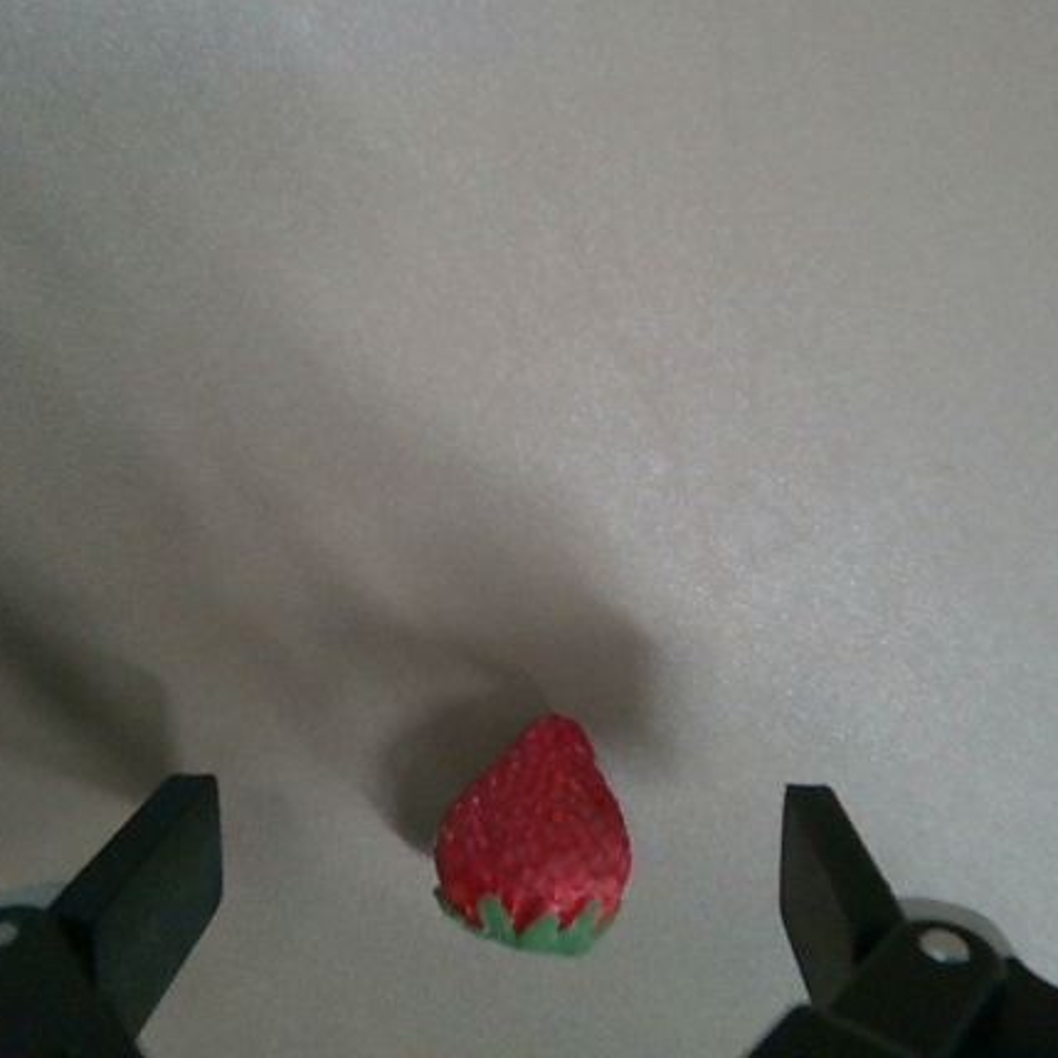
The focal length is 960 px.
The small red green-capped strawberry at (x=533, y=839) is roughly 3.0 cm across.
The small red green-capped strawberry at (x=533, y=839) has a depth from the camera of 14.2 cm.
